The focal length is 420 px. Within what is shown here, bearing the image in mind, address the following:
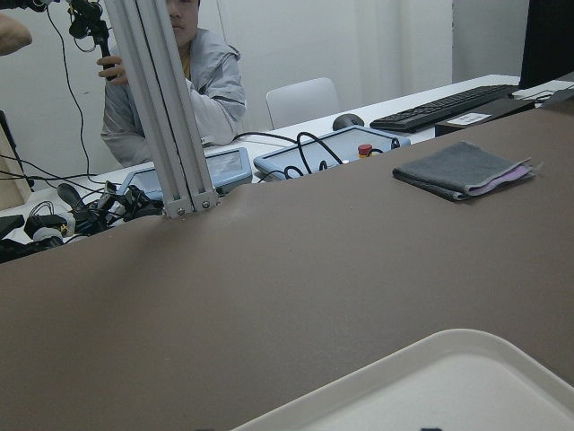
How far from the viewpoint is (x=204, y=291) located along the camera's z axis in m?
0.382

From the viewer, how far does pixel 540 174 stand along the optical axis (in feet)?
1.596

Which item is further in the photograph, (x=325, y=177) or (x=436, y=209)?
(x=325, y=177)

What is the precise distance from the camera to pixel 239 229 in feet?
1.588

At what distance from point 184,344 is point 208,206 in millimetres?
249

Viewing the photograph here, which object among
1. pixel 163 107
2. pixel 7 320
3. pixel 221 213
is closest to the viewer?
pixel 7 320

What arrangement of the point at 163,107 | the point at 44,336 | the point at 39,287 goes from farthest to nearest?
the point at 163,107 > the point at 39,287 > the point at 44,336

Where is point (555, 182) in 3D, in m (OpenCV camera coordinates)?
(0.299, -0.038, 0.462)

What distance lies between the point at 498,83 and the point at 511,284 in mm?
1218

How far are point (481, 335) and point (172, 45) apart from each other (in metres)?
0.412

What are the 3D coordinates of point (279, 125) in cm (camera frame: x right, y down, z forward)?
(-3.2, -38.9, 176.3)

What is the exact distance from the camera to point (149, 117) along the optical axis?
0.483 metres

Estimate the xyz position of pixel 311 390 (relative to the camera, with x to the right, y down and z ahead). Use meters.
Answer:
(0.016, 0.110, 0.266)

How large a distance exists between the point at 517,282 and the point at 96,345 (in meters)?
0.340

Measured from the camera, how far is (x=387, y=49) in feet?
7.919

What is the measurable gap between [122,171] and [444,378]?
1056 millimetres

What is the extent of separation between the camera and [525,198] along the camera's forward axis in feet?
1.445

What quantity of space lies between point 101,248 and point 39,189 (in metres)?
0.776

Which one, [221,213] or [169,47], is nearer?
[169,47]

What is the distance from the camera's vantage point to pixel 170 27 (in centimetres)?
45.2

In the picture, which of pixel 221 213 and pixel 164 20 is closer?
pixel 164 20

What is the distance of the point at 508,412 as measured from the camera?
22.9cm

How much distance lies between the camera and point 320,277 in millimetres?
374
